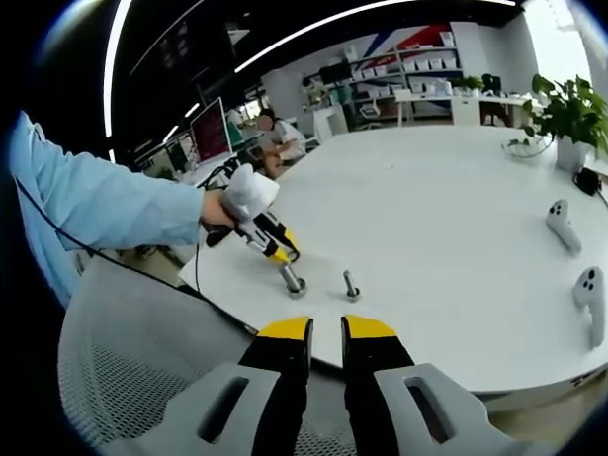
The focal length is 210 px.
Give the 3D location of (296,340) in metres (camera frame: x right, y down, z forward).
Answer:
(-0.004, 0.051, 0.085)

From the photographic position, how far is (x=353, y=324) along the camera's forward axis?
0.10m

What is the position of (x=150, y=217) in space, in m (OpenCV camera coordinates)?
(-0.248, -0.016, 0.271)

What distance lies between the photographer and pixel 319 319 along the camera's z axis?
293 mm

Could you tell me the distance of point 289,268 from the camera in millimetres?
337

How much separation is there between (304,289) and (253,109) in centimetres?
614.4

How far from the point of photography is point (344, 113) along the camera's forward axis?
3853 mm

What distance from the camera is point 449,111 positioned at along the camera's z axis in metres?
3.50

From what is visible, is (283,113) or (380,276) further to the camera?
(283,113)

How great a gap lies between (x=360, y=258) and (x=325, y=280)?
74mm

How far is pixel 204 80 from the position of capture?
12.161ft

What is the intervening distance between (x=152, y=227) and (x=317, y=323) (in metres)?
0.30

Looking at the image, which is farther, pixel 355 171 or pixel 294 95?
pixel 294 95

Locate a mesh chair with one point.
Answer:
(133, 383)

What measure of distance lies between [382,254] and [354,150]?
672mm

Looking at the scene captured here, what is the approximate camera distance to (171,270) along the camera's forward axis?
266.8 centimetres

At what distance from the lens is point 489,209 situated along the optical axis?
31.4cm

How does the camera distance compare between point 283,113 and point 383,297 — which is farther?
point 283,113
